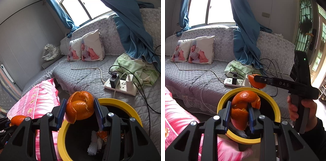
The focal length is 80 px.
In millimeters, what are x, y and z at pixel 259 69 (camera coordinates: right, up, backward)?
(133, 99, -709)

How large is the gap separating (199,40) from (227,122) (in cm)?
103.6

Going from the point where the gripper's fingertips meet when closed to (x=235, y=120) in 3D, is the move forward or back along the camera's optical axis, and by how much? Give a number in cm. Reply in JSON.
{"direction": "back", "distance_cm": 3.8}

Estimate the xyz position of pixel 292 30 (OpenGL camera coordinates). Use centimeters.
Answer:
(82.3, 85.1, -90.0)

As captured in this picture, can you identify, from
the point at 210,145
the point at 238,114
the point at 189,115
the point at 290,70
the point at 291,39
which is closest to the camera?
the point at 210,145

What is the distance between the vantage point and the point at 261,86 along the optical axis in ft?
0.699

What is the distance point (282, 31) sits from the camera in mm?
955

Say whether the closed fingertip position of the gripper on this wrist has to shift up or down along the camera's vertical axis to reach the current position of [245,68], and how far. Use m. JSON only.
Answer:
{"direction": "up", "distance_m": 0.144}

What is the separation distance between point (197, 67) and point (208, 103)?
1.499 ft

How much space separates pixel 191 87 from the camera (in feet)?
1.552

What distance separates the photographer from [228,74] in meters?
0.617

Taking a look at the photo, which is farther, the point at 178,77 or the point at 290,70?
the point at 290,70

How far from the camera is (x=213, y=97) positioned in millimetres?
470

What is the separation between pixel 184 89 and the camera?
0.458 meters

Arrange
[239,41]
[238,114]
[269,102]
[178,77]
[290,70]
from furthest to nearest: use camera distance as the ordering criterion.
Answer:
1. [290,70]
2. [239,41]
3. [178,77]
4. [269,102]
5. [238,114]

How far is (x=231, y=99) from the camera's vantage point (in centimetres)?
34.3

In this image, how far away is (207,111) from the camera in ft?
1.789

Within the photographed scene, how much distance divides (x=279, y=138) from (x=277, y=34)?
52.66 inches

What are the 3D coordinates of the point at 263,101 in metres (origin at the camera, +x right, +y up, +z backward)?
(0.096, -0.109, -0.382)

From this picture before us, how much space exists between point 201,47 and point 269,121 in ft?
3.271

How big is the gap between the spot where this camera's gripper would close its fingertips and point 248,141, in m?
0.162

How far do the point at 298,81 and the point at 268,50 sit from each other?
0.804 meters

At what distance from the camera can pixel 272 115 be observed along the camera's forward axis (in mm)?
318

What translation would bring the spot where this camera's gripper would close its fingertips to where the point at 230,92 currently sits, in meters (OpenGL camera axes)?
(-0.056, -0.015, -0.220)

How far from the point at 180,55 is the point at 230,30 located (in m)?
0.801

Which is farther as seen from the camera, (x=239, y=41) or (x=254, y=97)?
(x=239, y=41)

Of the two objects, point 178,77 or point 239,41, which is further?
point 239,41
